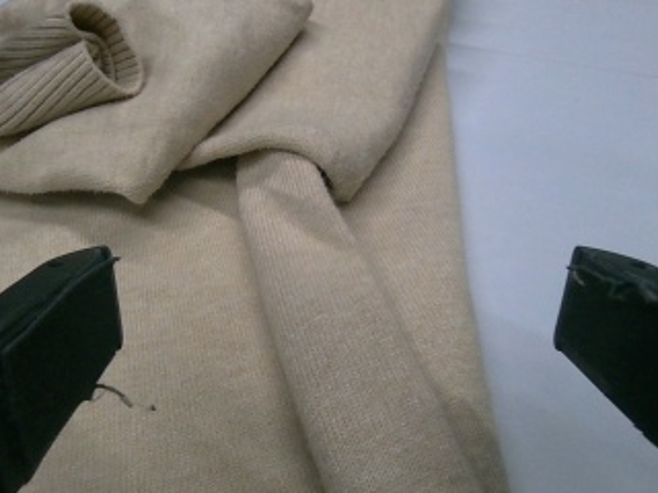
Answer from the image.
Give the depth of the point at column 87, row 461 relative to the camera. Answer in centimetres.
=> About 10.9 centimetres from the camera.
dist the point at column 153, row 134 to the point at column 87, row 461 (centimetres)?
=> 11.1 centimetres or so.
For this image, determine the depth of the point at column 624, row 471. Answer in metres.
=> Around 0.123 metres.
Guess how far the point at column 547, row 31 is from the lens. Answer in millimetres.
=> Around 292 millimetres.
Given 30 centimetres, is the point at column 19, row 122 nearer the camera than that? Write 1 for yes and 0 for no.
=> 1
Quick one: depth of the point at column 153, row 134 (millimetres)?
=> The point at column 153, row 134 sits about 163 millimetres away.
